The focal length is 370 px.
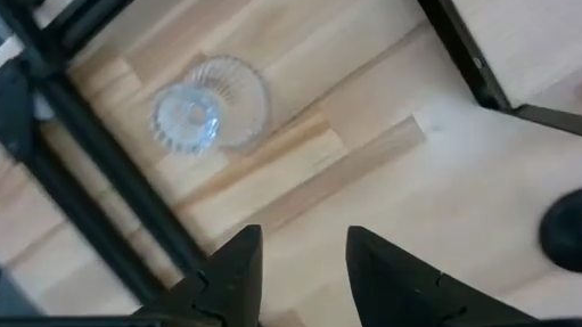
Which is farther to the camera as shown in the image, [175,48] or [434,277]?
[175,48]

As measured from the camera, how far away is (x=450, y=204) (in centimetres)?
30.7

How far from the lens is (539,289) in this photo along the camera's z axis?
1.035 ft

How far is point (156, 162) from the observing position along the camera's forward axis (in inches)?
12.80

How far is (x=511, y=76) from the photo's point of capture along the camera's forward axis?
0.241 metres

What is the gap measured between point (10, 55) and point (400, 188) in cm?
35.0

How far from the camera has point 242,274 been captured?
0.073 m

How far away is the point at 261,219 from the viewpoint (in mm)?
326

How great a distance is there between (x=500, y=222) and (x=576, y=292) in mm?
89

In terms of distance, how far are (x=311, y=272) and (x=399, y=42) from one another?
0.206 meters

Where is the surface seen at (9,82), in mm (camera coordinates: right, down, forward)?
(-239, -69, 301)

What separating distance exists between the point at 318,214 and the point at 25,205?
0.284m

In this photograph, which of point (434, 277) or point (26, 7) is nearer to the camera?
point (434, 277)

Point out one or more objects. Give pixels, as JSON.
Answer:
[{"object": "clear ribbed glass holder", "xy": [207, 107]}]

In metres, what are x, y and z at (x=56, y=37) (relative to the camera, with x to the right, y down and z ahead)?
(-0.195, -0.105, 0.297)

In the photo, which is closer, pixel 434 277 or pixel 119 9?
pixel 434 277

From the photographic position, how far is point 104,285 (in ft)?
1.145

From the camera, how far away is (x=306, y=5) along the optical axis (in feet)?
0.939
